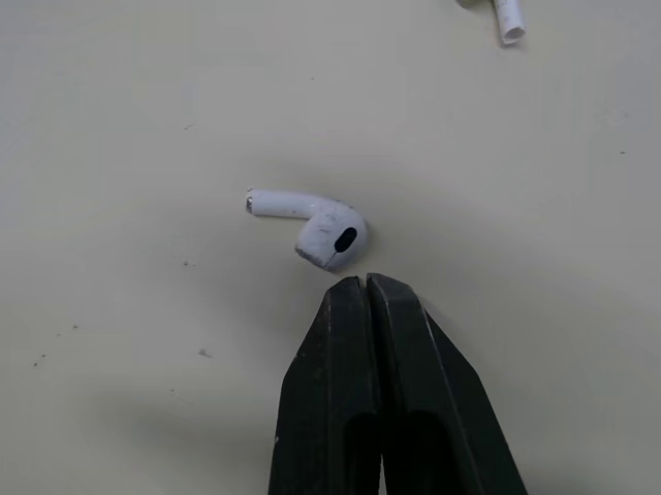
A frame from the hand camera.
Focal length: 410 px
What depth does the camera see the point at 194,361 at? I'd say 9.7 centimetres.
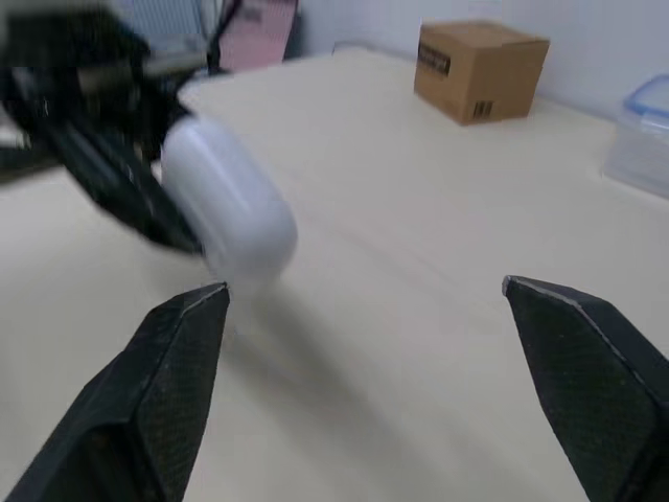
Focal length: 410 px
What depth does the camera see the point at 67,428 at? I'd say 5.6 centimetres.
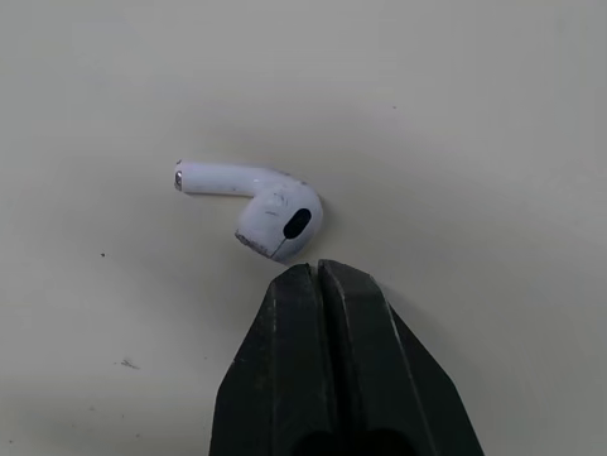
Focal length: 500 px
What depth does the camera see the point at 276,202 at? I'd say 9.3 centimetres.
